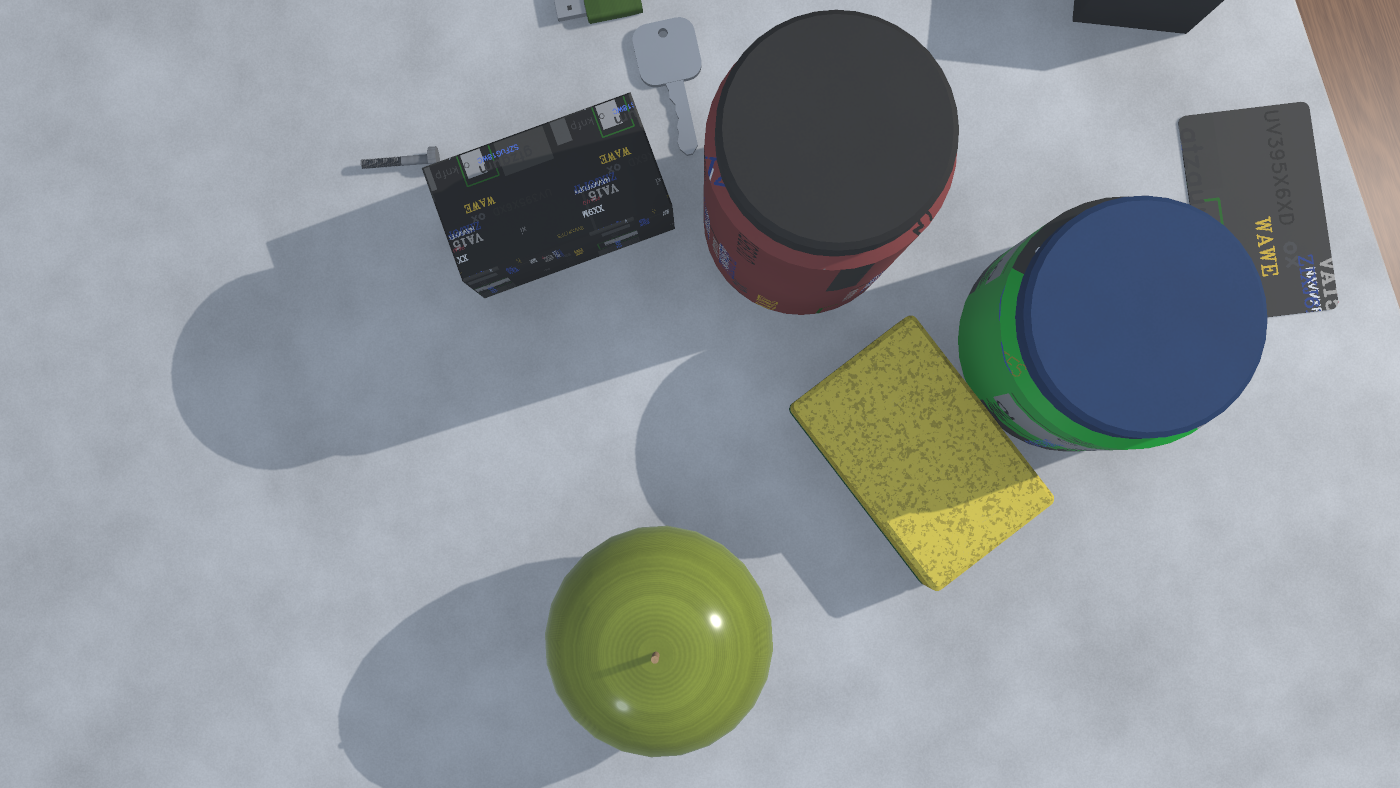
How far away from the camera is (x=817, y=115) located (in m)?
0.379

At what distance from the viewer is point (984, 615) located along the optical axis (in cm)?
51.5

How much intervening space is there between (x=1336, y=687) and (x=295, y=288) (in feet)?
1.471

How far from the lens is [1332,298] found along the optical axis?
52.1 cm

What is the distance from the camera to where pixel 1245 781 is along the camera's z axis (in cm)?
51.2

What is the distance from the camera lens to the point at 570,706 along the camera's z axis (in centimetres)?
45.7

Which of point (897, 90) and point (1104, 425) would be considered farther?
point (1104, 425)

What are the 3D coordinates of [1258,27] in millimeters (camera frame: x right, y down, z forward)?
(229, -151, 528)

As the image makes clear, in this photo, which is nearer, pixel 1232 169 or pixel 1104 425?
pixel 1104 425

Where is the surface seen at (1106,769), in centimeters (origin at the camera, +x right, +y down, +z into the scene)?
(16.2, 15.0, 51.2)

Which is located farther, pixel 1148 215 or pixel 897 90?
pixel 1148 215

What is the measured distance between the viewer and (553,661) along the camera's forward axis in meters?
0.458

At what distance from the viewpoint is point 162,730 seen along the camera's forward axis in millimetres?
513

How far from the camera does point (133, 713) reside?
0.513 m

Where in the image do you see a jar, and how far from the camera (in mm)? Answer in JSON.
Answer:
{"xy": [1114, 327], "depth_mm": 423}

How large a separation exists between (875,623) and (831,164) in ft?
0.698

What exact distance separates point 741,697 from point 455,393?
0.559 ft

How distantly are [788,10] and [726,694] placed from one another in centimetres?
27.6
